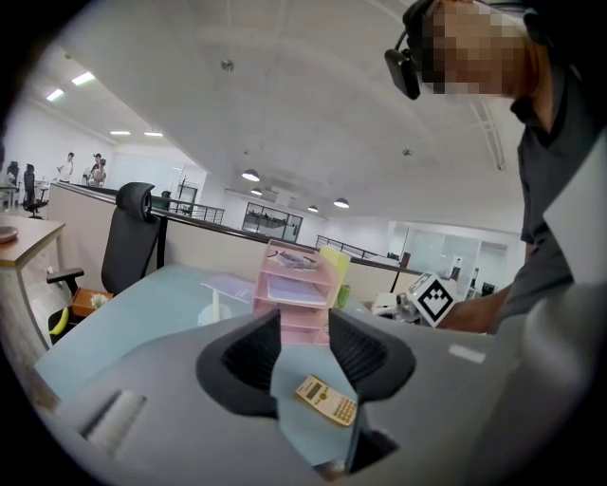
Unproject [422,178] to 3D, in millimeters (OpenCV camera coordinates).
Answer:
(2889, -1516, 2795)

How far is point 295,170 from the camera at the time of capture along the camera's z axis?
4.81 m

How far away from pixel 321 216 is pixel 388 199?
3794 millimetres

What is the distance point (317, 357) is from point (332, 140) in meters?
3.81

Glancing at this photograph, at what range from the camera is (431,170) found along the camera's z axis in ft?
8.03

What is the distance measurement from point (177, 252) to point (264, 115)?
345.5cm

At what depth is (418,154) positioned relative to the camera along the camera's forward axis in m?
2.31

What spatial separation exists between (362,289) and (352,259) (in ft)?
0.95

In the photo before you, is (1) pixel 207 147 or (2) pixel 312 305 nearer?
(2) pixel 312 305

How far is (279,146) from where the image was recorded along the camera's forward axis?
3.64m

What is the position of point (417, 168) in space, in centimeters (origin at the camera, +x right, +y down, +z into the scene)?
(271.8, -174.1, 272.7)

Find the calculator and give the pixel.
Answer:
(326, 400)

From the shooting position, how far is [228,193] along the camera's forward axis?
20.225 ft

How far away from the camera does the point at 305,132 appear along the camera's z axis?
2.90m

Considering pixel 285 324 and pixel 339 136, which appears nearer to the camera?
pixel 285 324

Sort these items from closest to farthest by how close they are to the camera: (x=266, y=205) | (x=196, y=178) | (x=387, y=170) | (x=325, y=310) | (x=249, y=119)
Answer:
(x=325, y=310), (x=249, y=119), (x=387, y=170), (x=196, y=178), (x=266, y=205)

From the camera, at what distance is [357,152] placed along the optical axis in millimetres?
3092

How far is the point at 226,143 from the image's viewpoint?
3.54 meters
